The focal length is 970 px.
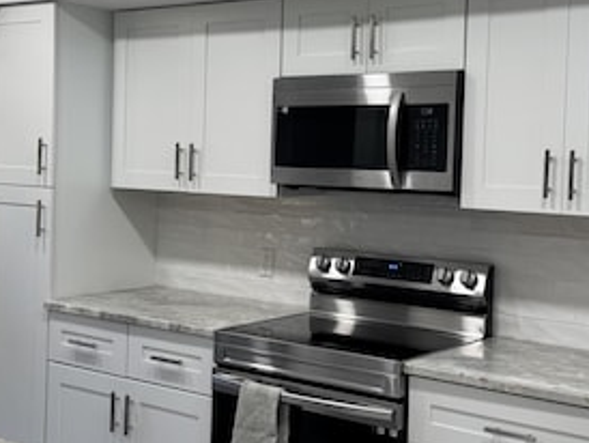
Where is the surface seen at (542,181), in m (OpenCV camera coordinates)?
(0.75, -0.12, 2.96)

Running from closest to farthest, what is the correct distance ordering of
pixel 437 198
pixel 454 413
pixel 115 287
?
1. pixel 454 413
2. pixel 437 198
3. pixel 115 287

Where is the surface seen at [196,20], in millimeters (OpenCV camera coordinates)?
(-382, -786, 3761)

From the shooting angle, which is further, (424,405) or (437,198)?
(437,198)

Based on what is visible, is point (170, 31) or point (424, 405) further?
point (170, 31)

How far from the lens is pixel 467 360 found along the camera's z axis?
2.93 meters

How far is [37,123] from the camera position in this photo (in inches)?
153

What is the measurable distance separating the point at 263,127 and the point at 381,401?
1175 millimetres

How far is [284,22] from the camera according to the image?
3518mm

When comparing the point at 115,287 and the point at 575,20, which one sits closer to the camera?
the point at 575,20

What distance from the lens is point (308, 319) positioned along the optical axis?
3.63m

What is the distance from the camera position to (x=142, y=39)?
3946mm

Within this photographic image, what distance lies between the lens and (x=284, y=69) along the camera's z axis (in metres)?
3.53

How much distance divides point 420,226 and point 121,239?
1354 mm

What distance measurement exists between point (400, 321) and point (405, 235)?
1.03 ft

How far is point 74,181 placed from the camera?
3.93 meters

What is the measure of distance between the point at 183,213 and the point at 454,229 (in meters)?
1.32

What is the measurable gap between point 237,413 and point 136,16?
1.71 metres

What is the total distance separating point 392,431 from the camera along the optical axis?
9.51 ft

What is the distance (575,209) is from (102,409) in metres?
1.92

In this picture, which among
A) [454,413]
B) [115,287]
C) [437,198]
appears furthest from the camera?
[115,287]

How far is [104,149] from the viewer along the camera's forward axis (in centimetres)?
406

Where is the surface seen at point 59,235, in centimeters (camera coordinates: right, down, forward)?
(-94, 5, 389)
